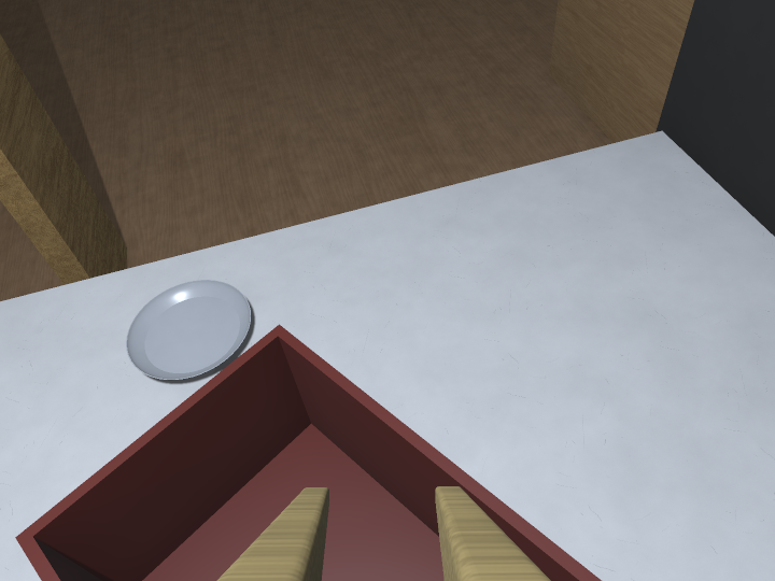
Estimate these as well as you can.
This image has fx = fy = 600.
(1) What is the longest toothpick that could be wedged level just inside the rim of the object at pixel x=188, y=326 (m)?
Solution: 0.141
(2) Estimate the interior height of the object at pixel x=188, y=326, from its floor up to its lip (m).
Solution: 0.012
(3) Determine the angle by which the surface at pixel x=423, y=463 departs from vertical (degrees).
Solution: 0
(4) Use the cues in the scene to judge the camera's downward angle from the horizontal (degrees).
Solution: 49
